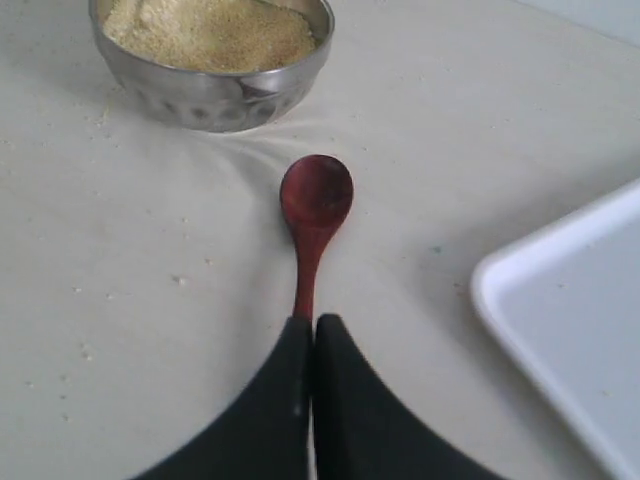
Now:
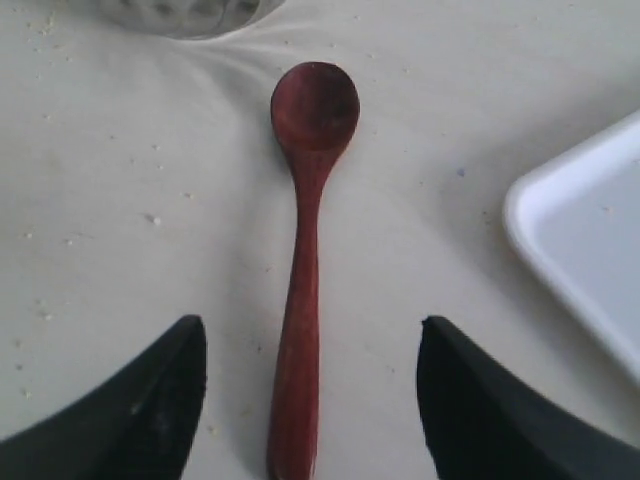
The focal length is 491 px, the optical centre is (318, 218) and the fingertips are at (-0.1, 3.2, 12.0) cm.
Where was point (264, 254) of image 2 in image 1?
[267, 313]
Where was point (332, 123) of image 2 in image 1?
[330, 205]
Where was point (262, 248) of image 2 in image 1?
[266, 308]
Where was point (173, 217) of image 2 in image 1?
[195, 279]
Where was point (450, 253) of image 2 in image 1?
[425, 318]
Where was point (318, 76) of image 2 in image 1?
[320, 167]
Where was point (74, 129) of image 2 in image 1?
[118, 204]
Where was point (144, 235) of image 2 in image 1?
[171, 293]
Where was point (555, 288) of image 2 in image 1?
[511, 352]
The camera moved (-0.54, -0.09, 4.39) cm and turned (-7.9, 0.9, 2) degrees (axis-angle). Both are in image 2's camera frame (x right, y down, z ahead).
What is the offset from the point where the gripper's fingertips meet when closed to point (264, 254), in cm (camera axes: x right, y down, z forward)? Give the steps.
Same point in image 1: (267, 313)
Lens distortion: small
Corrected for the turn = (267, 313) rotated by (7.9, -0.9, -2) degrees = (262, 246)
Shift in y = 246 − 254 = -8 px, too small to triangulate
Estimated depth ≈ 19.9 cm
Right of the camera = (x − centre x) × depth ÷ focal length = (264 − 318) × 19.9 ÷ 491 = -2.2 cm
Down from the camera = (y − centre y) × depth ÷ focal length = (254 − 218) × 19.9 ÷ 491 = 1.5 cm
From the fingertips = (right, down, depth) − fingertips = (-2.2, 1.5, 19.9) − (-0.1, 3.2, 12.0) = (-2.1, -1.7, 7.9) cm
Between the fingers? no
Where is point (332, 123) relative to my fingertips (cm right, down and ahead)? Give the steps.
Same point in image 1: (330, 205)
Lens distortion: small
Corrected for the turn = (330, 205) rotated by (7.9, -0.9, -2) degrees = (321, 136)
Shift in y = 136 − 123 = 13 px
Pixels from centre = 136 − 218 = -82 px
Depth = (focal length × move down − pixels from centre × move ahead) ÷ shift = (491 × (-0.09) − (-82) × 4.39) ÷ 13 = (-44.19 − (-359.98)) ÷ 13 = 315.79 ÷ 13 = 24.3 cm
Right of the camera = (x − centre x) × depth ÷ focal length = (332 − 318) × 24.3 ÷ 491 = 0.7 cm
Down from the camera = (y − centre y) × depth ÷ focal length = (123 − 218) × 24.3 ÷ 491 = -4.7 cm
From the fingertips = (right, down, depth) − fingertips = (0.7, -4.7, 24.3) − (-0.1, 3.2, 12.0) = (0.8, -7.9, 12.3) cm
Between the fingers? no
